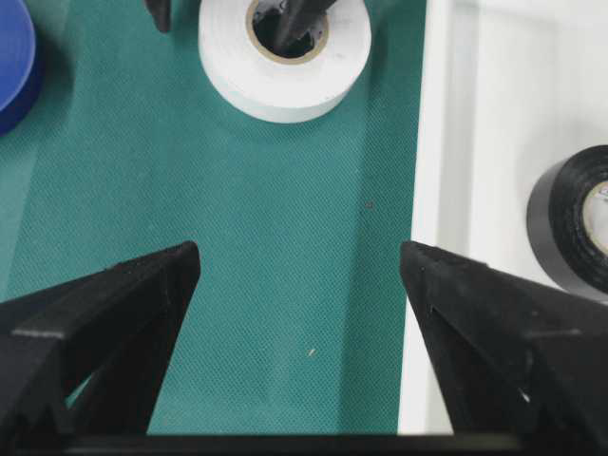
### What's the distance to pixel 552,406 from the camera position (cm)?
About 7.9 centimetres from the camera.

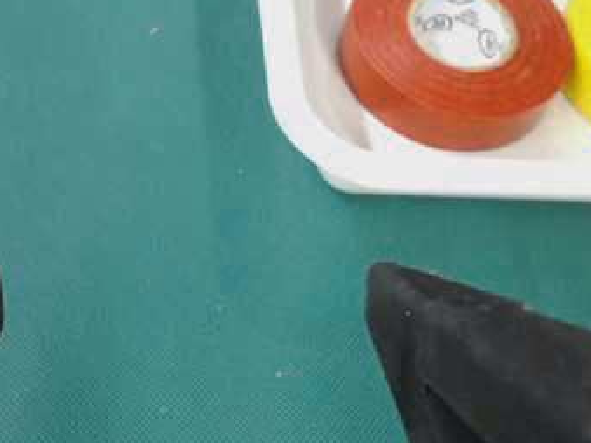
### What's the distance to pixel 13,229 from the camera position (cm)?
About 32.4 centimetres from the camera.

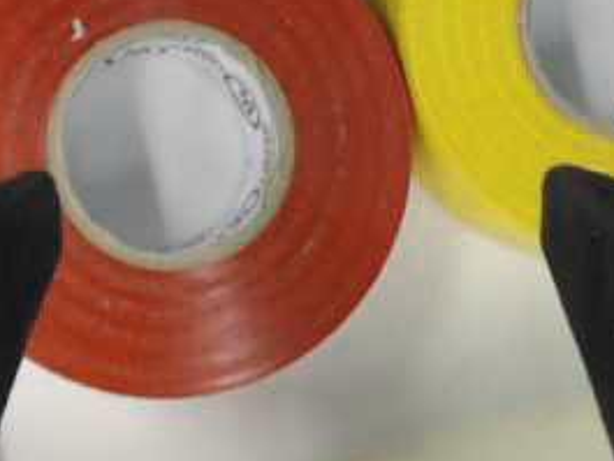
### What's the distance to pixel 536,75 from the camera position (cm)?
About 23.5 centimetres from the camera.

